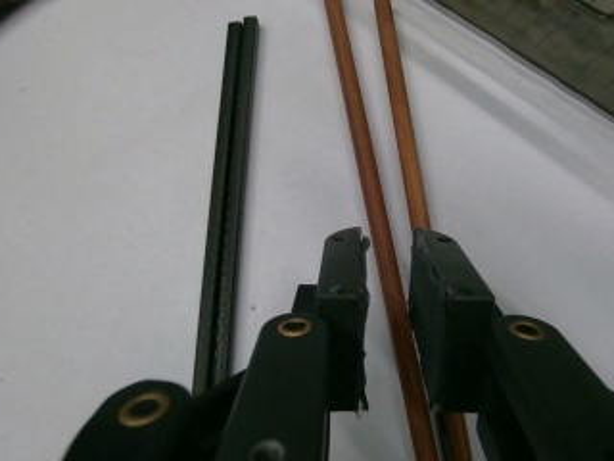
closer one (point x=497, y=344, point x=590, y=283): point x=497, y=344
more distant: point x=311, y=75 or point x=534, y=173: point x=311, y=75
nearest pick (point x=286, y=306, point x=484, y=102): point x=286, y=306
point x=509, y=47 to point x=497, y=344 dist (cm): 14.6
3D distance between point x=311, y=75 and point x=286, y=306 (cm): 9.7
